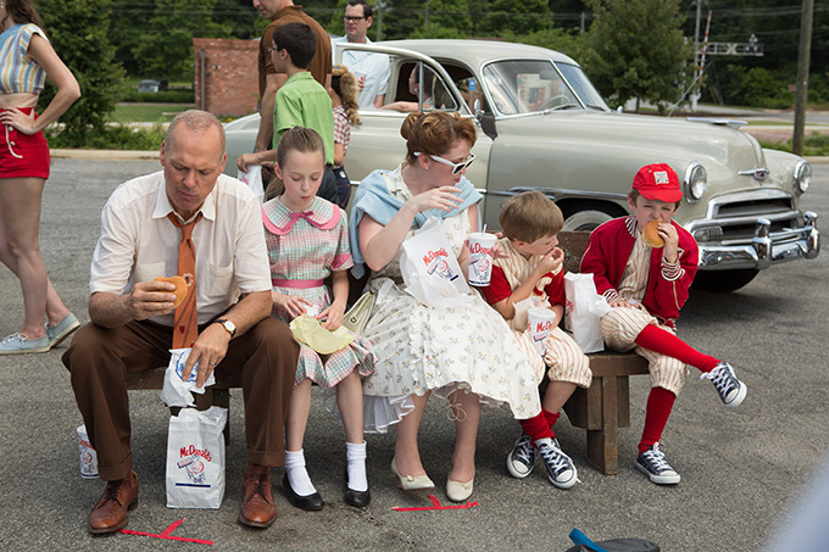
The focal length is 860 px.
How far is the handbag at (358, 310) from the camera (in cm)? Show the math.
Opposite edges: (370, 290), (351, 332)
Actual span ≈ 19.9 cm
Span in the image = √((370 - 351)² + (332 - 290)²) = 46 px
Distance = focal length × actual span / span in the image = 860 × 19.9 / 46 = 372.0 cm
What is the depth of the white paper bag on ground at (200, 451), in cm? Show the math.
Opposite edges: (196, 408), (193, 508)
Actual span ≈ 38.0 cm
Span in the image = √((196 - 193)² + (508 - 408)²) = 100 px
Distance = focal length × actual span / span in the image = 860 × 38.0 / 100 = 326.8 cm
